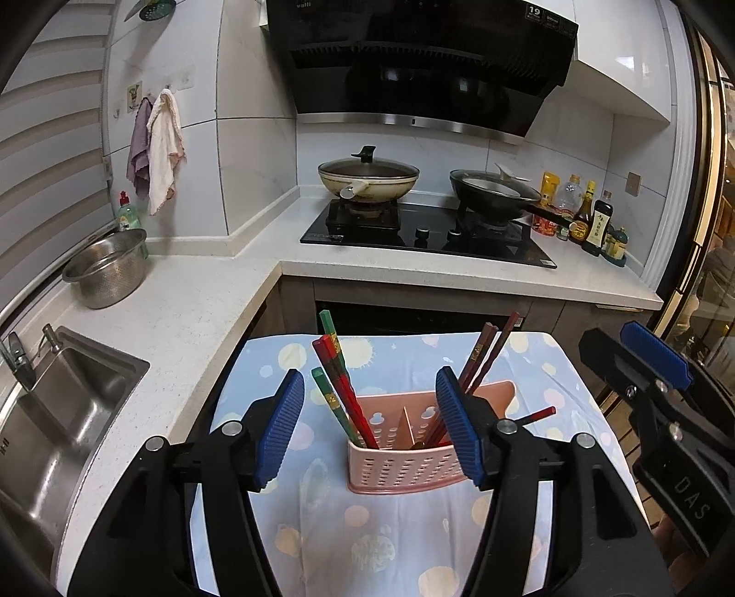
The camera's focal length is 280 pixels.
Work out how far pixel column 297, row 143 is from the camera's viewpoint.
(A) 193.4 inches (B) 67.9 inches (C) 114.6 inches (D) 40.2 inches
(D)
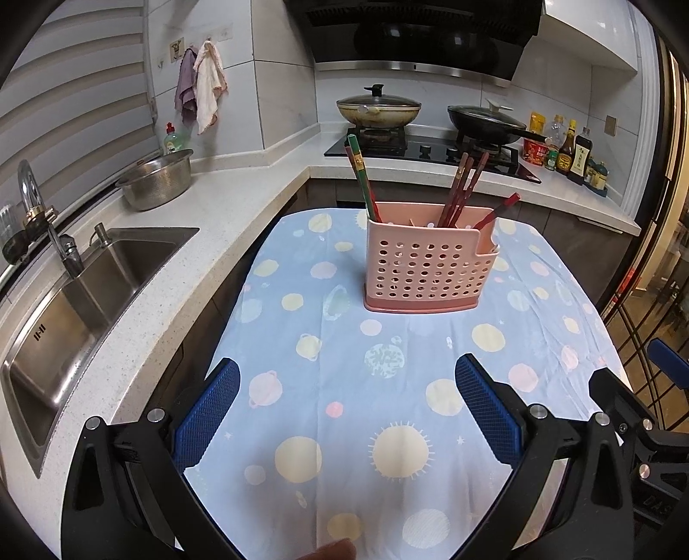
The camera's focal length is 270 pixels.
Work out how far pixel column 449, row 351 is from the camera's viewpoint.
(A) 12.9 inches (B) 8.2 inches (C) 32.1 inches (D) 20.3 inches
(A)
